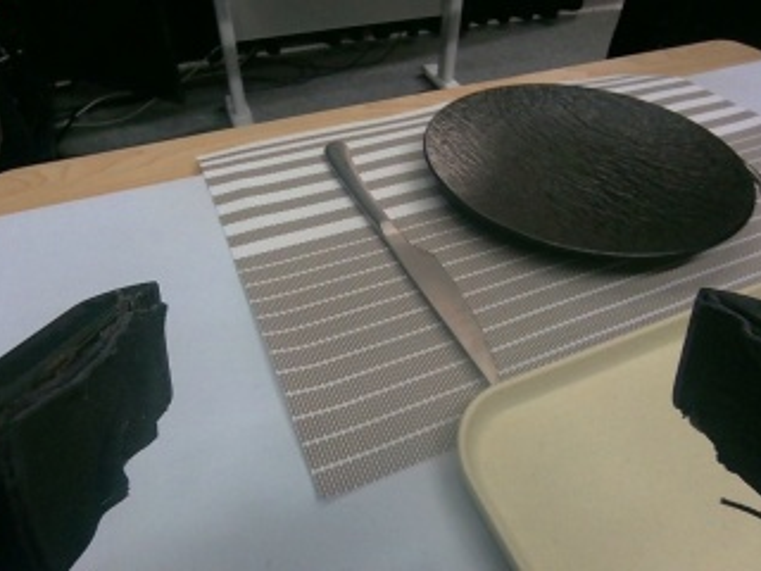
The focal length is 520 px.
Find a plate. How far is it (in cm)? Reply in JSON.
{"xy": [588, 167], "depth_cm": 35.5}
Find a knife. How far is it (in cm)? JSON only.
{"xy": [410, 255], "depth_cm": 29.5}
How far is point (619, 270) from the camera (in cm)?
29.3
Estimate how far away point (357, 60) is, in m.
2.039
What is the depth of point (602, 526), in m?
0.190
